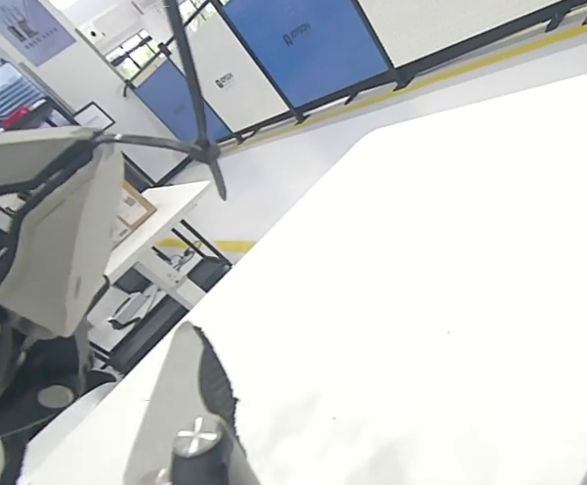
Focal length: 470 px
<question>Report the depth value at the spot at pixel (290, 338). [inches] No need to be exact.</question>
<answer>15 inches.</answer>
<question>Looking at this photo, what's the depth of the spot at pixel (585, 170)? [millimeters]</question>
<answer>It's roughly 278 millimeters from the lens.</answer>
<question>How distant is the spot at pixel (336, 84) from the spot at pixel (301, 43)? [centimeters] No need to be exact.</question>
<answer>About 34 centimeters, straight-line.</answer>
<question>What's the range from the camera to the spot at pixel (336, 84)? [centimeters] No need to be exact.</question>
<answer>347 centimeters.</answer>
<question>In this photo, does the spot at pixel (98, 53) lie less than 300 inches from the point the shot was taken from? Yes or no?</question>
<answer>Yes</answer>
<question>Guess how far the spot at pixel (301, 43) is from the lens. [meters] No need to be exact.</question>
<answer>Approximately 3.44 meters.</answer>
